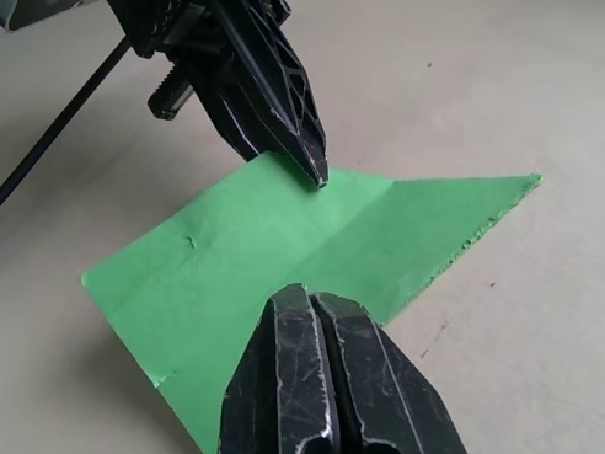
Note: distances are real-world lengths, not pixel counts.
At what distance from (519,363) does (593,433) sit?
0.96 inches

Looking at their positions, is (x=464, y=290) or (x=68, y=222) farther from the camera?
(x=68, y=222)

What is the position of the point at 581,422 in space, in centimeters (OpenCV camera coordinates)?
(7.3, 5.1, 12.6)

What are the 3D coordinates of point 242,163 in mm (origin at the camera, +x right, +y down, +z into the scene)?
(-29, -31, 232)

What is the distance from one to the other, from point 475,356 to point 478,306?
0.056 feet

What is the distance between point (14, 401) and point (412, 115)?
204mm

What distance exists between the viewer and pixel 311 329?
7.5 centimetres

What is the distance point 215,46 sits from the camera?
0.570 ft

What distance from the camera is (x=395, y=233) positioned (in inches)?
6.45

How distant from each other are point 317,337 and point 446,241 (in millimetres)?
100

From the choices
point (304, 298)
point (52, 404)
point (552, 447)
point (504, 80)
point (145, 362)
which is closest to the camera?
point (304, 298)

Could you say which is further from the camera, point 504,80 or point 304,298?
point 504,80

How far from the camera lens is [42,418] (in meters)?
0.164

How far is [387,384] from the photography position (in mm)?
67

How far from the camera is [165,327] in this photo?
14.8 cm

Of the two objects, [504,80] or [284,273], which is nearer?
[284,273]

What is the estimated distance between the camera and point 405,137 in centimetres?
21.5

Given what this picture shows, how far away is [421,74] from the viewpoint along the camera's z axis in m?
0.247

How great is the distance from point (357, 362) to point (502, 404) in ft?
0.277

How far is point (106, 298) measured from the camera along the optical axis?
5.82 inches

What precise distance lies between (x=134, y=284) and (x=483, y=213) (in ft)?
0.393

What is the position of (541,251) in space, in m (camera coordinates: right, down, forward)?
(0.079, 0.008, 0.162)

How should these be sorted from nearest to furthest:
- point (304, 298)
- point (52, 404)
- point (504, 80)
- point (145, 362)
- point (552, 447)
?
point (304, 298)
point (552, 447)
point (145, 362)
point (52, 404)
point (504, 80)
